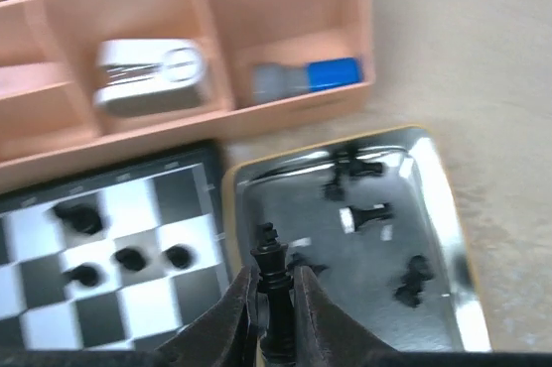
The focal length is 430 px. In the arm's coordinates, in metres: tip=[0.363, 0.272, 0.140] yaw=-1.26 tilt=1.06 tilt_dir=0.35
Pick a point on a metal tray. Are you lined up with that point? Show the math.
Metal tray: pixel (277, 183)
Going straight down, the gripper lands at: (276, 275)
Offset right in the image ≈ -0.011 m
Offset up in the image ≈ 0.065 m
Image right, in the arm's axes = (cos(yaw), sin(yaw)) = (cos(-1.26), sin(-1.26)) = (0.306, -0.952)
Image up, in the arm's axes = (-sin(yaw), cos(yaw)) = (0.952, 0.306)
Move = offset right × image right + offset up × image up = -0.011 × (0.306, -0.952) + 0.065 × (0.952, 0.306) = (0.059, 0.030) m
New position = tip + move = (0.363, 0.272) + (0.059, 0.030) = (0.422, 0.302) m
Distance to move = √(0.059² + 0.030²) = 0.066 m
Lined up (within 0.02 m)? 0.066 ≥ 0.02, so no
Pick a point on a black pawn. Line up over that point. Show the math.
Black pawn: pixel (128, 256)
Going straight down, the gripper lands at: (276, 275)
Offset right in the image ≈ -0.099 m
Offset up in the image ≈ 0.017 m
Image right, in the arm's axes = (cos(yaw), sin(yaw)) = (cos(-1.26), sin(-1.26)) = (0.306, -0.952)
Image up, in the arm's axes = (-sin(yaw), cos(yaw)) = (0.952, 0.306)
Move = offset right × image right + offset up × image up = -0.099 × (0.306, -0.952) + 0.017 × (0.952, 0.306) = (-0.014, 0.099) m
New position = tip + move = (0.363, 0.272) + (-0.014, 0.099) = (0.349, 0.371) m
Distance to move = √((-0.014)² + 0.099²) = 0.100 m
Lined up already (within 0.02 m)? 0.100 ≥ 0.02, so no
